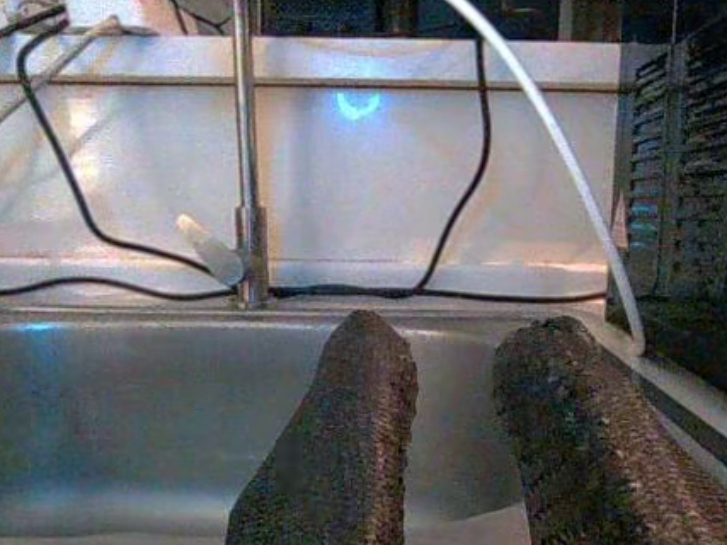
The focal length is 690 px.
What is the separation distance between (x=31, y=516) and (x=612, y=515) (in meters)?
0.63

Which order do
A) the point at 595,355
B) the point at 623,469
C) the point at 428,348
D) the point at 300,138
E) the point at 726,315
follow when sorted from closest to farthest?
1. the point at 623,469
2. the point at 595,355
3. the point at 726,315
4. the point at 428,348
5. the point at 300,138

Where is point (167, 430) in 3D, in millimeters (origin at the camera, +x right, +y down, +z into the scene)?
(-167, 135, 593)

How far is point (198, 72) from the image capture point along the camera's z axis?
2.082 ft

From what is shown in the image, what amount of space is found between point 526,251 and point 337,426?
1.990 ft

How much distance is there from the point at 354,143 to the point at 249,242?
0.14 metres

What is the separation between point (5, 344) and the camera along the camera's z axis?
574 millimetres

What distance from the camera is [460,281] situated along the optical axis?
65.5 cm

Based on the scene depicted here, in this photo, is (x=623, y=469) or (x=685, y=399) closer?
(x=623, y=469)

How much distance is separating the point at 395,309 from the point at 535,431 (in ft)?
1.72

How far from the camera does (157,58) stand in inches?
25.02

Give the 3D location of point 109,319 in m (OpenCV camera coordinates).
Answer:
(-0.215, 0.040, 0.595)

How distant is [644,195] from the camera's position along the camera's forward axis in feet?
1.53

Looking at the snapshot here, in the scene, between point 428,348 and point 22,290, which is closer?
point 428,348

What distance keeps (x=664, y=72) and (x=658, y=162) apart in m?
0.06

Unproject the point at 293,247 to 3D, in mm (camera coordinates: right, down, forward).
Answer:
(-67, -24, 674)

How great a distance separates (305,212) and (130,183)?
16.8 centimetres

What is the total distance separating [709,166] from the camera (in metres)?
0.36

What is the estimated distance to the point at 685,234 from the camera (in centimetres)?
39.8

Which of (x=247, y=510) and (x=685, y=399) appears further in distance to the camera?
(x=685, y=399)

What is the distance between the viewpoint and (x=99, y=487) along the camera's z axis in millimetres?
600

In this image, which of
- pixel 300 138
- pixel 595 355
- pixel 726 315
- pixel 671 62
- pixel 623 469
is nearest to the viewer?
pixel 623 469

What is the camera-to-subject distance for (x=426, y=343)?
0.54 meters
